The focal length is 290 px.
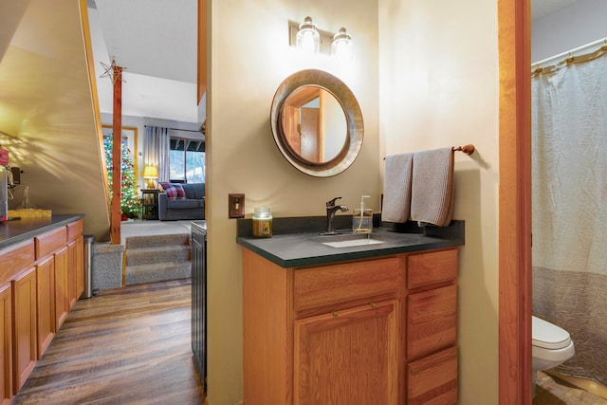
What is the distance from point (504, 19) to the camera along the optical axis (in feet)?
4.02

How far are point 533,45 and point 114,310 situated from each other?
4.40 meters

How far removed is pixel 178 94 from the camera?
5.75 metres

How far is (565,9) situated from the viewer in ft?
6.89

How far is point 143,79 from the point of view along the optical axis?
4887 millimetres

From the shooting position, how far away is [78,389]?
5.36 ft

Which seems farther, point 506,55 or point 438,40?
point 438,40

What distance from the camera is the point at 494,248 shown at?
4.24 feet

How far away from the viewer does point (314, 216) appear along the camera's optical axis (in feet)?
5.44

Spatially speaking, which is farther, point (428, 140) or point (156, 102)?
point (156, 102)

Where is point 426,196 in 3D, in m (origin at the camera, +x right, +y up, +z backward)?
(0.62, 0.03, -1.45)

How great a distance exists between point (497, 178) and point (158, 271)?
12.5ft

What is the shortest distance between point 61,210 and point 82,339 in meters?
1.68

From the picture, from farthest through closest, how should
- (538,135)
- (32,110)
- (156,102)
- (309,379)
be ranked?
(156,102) > (32,110) > (538,135) > (309,379)

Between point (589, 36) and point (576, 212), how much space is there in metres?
1.27

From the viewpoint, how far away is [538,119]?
1.96 meters

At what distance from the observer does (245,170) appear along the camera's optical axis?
1.47 m

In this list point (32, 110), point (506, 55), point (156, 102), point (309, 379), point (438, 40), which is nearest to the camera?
point (309, 379)

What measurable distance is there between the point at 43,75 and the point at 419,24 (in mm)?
2634

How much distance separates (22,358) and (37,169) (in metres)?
1.99

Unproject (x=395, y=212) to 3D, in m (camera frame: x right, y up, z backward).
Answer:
(0.51, -0.06, -1.58)

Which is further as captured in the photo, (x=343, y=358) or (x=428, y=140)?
(x=428, y=140)

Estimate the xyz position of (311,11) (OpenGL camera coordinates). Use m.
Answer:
(0.05, 1.11, -1.66)
